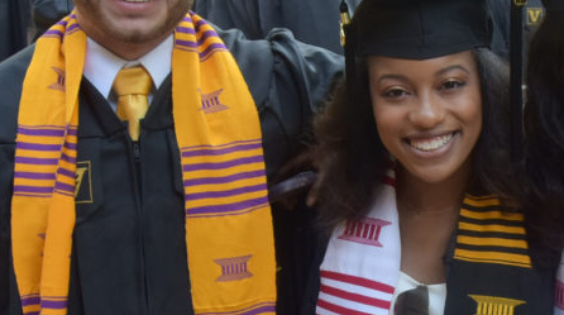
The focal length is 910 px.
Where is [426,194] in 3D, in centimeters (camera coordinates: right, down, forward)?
(34, 9, 211)

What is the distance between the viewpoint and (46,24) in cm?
372

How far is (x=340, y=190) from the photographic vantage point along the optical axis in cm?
204

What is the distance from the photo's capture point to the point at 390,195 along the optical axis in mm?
2079

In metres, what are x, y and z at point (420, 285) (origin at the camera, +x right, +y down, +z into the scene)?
(0.31, 0.28, 2.00)

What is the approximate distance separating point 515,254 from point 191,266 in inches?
26.9

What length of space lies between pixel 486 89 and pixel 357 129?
304 millimetres

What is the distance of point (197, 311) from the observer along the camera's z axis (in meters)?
1.97

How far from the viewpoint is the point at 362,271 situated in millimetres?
2005

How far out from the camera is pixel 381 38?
1978 mm

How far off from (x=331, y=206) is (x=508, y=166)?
40 centimetres

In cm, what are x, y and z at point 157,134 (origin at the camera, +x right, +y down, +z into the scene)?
(-26, -5, 202)

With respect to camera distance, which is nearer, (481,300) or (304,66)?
(481,300)

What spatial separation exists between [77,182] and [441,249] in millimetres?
796

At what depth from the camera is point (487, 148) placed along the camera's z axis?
6.47 feet

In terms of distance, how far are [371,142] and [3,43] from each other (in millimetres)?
3359

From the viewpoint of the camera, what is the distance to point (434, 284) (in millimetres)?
2003

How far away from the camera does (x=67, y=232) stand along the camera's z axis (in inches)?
75.1

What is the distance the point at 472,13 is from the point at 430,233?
0.51 metres
